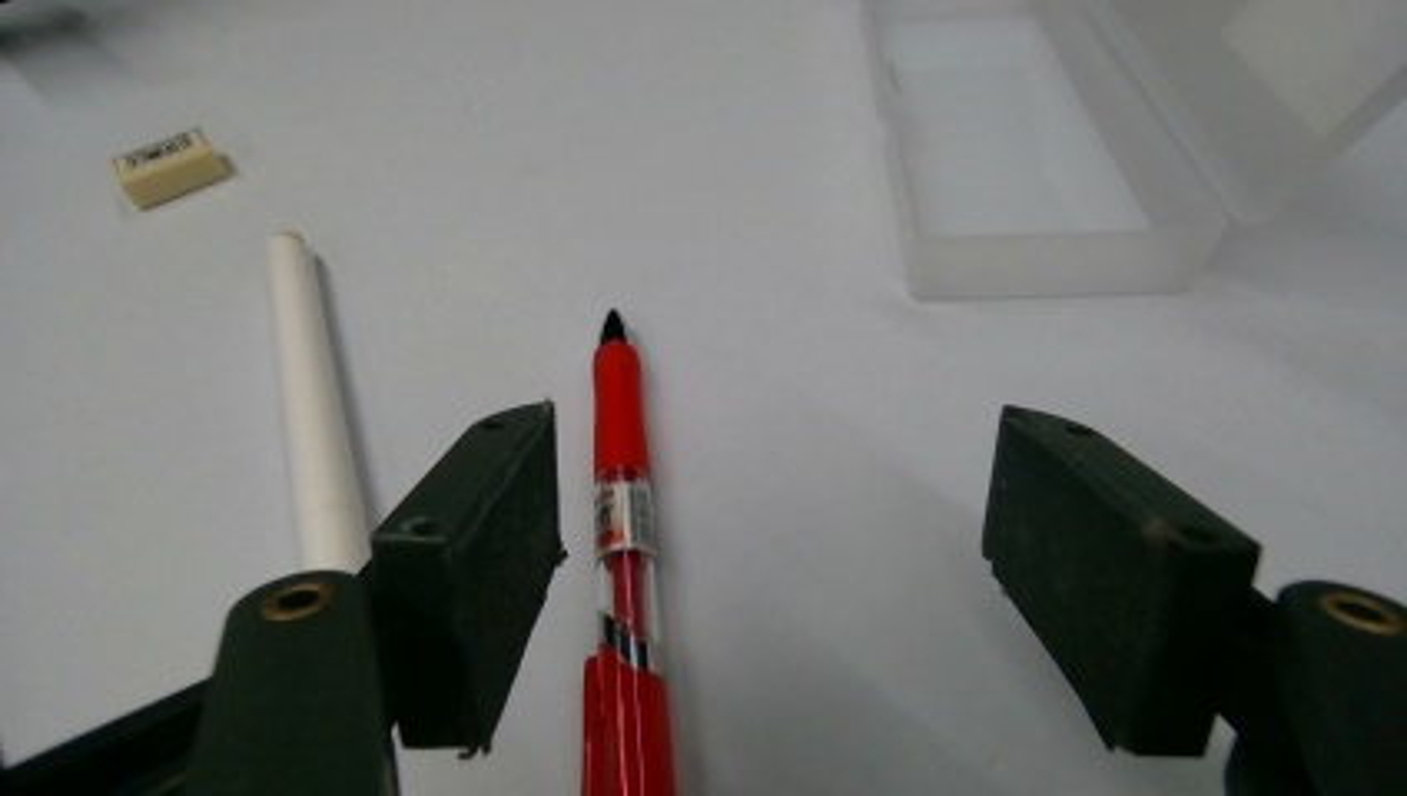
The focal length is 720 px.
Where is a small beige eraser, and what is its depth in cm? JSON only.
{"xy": [170, 170], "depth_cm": 26.0}
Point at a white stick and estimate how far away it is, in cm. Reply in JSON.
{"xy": [313, 399], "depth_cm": 17.3}
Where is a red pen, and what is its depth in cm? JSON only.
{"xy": [622, 499], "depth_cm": 14.4}
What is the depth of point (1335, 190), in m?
0.197
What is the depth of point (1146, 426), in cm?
15.2
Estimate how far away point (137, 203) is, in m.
0.259
